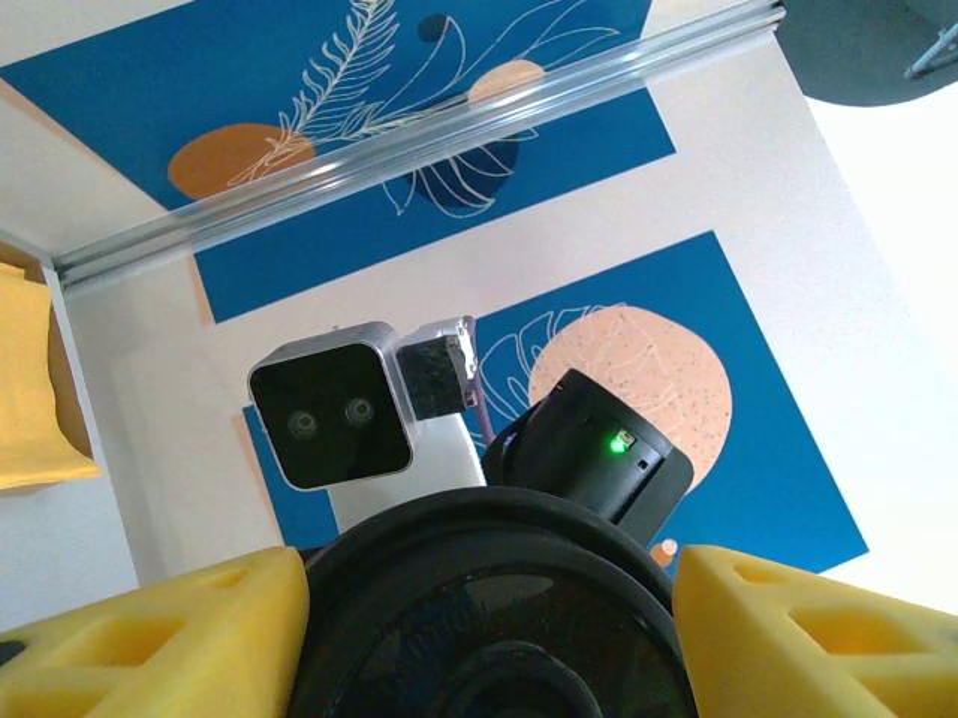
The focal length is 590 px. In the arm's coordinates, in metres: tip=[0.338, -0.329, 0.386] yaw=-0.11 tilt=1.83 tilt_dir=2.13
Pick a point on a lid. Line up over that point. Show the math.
Lid: at (449, 539)
Spot straight below the gripper: (489, 576)
Offset right in the image ≈ -0.007 m
Offset up in the image ≈ -0.008 m (measured in the arm's xy plane; from this camera angle, the point appears above the landing spot)
Image right, in the arm's axes = (cos(yaw), sin(yaw)) = (cos(-0.11), sin(-0.11)) = (0.994, -0.110)
Image up, in the arm's axes = (-sin(yaw), cos(yaw)) = (0.110, 0.994)
Move = offset right × image right + offset up × image up = -0.007 × (0.994, -0.110) + (-0.008) × (0.110, 0.994) = (-0.008, -0.007) m
Goal = tip + move = (0.338, -0.329) + (-0.008, -0.007) = (0.330, -0.336) m
Length of the move = √((-0.008)² + (-0.007)²) = 0.011 m
Lined up already (within 0.02 m)? 0.011 < 0.02, so yes
